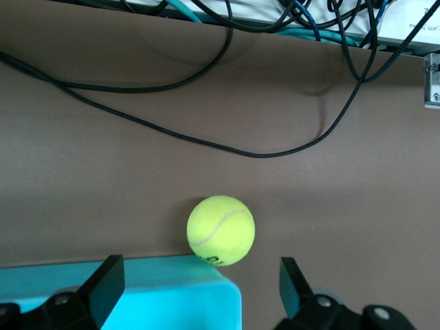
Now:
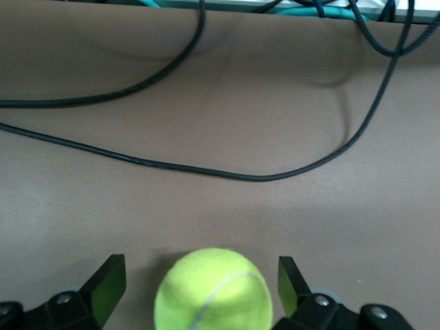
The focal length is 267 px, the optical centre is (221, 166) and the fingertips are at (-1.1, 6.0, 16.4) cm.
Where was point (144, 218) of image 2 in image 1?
[179, 173]
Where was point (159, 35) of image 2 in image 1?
[198, 45]
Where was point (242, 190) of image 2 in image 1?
[244, 162]
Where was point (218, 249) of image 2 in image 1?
[227, 197]
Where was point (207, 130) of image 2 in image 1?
[225, 119]
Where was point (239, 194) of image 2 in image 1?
[242, 165]
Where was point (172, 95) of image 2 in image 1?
[204, 91]
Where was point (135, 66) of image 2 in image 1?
[180, 67]
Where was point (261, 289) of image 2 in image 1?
[250, 221]
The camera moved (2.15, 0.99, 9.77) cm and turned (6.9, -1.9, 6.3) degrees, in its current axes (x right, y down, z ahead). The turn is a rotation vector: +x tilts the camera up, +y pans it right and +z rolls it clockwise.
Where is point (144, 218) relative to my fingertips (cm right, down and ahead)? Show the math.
Same point in image 1: (179, 173)
Lens distortion: small
Corrected for the turn = (179, 173) rotated by (-6.9, 1.9, -6.3) degrees = (190, 209)
Parallax in x = 190 - 144 = 46 px
Pixels from centre = 190 - 221 = -31 px
Depth = (focal length · move right - pixels from centre · move ahead) / parallax = (267 · 2.15 - (-31) · 9.77) / 46 = (574.05 - (-302.87)) / 46 = 876.92 / 46 = 19.1 cm
Right of the camera = (x - centre x) · depth / focal length = (144 - 221) · 19.1 / 267 = -5.5 cm
Down from the camera = (y - centre y) · depth / focal length = (218 - 166) · 19.1 / 267 = 3.7 cm
From the fingertips = (right, down, depth) - fingertips = (-5.5, 3.7, 19.1) - (-1.1, 6.0, 16.4) = (-4.4, -2.3, 2.7) cm
Between the fingers? no
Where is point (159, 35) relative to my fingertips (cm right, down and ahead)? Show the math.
Same point in image 1: (198, 45)
Lens distortion: small
Corrected for the turn = (198, 45) rotated by (-6.9, 1.9, -6.3) degrees = (197, 85)
Parallax in y = 85 - 35 = 50 px
Pixels from centre = 85 - 166 = -81 px
Depth = (focal length · move down - pixels from centre · move ahead) / parallax = (267 · 0.99 - (-81) · 9.77) / 50 = (264.33 - (-791.37)) / 50 = 1055.7 / 50 = 21.1 cm
Right of the camera = (x - centre x) · depth / focal length = (159 - 221) · 21.1 / 267 = -4.9 cm
Down from the camera = (y - centre y) · depth / focal length = (35 - 166) · 21.1 / 267 = -10.4 cm
From the fingertips = (right, down, depth) - fingertips = (-4.9, -10.4, 21.1) - (-1.1, 6.0, 16.4) = (-3.8, -16.4, 4.7) cm
Between the fingers? no
